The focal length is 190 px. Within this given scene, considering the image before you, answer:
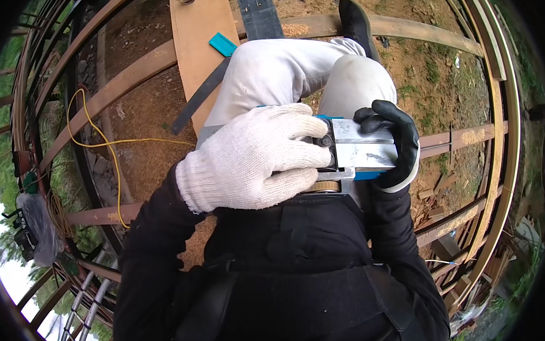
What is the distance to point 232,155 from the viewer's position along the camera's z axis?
17.3cm

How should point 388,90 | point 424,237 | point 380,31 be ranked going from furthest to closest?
point 424,237, point 380,31, point 388,90

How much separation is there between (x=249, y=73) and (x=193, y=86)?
258 mm

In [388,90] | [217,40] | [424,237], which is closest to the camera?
[388,90]

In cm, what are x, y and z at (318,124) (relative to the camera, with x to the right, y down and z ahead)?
(5.3, -5.3, 21.0)

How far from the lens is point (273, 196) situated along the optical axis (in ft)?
0.614

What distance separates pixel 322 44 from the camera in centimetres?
36.6

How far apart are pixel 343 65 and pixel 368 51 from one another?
0.319 meters

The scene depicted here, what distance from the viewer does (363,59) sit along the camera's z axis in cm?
27.5

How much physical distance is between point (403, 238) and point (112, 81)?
971 mm

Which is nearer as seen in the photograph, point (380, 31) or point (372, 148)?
point (372, 148)

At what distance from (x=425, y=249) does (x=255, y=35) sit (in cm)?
291.6

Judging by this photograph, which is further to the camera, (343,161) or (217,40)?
(217,40)

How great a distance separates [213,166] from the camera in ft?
0.581

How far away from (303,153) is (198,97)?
1.307 feet

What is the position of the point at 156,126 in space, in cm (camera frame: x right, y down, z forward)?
(-106.4, -40.6, 147.6)

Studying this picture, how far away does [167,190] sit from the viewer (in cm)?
18.7

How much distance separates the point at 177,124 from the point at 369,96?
47.8 centimetres

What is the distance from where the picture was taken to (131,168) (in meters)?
1.613

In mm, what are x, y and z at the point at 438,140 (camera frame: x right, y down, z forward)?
(734, -128, 586)

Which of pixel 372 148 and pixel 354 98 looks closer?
pixel 372 148

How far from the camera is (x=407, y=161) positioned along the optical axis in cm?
18.6

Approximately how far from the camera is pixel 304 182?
0.641ft
